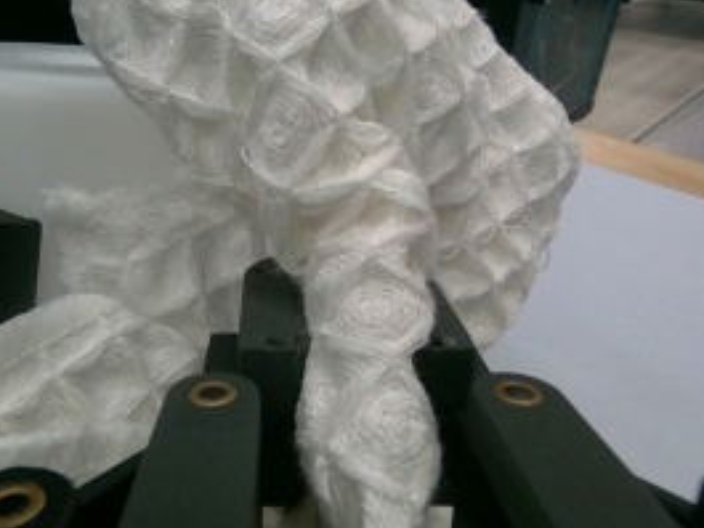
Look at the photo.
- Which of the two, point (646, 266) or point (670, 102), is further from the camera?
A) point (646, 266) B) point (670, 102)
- B
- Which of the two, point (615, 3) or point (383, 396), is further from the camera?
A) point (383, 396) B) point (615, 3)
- B
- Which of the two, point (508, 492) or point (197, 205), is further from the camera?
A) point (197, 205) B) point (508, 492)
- A
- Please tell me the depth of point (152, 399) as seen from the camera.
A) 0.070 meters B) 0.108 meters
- B
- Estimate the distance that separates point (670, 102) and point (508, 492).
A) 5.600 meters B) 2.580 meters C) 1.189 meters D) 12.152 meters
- B
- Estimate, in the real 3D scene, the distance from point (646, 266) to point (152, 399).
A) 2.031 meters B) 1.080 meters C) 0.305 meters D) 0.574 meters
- C
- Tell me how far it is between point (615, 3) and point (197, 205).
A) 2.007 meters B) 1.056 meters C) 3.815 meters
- A
